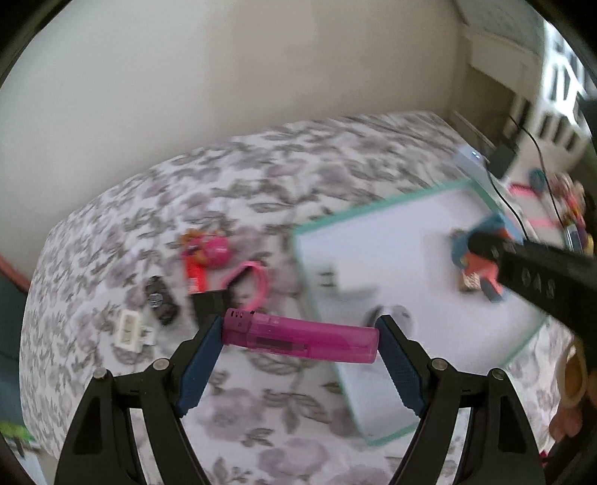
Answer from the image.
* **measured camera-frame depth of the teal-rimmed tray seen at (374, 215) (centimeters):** 26.6
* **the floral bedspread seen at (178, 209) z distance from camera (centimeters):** 33.6
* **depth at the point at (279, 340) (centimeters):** 10.0
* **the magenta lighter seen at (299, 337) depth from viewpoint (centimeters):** 10.0
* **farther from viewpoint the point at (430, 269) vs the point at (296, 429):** point at (430, 269)
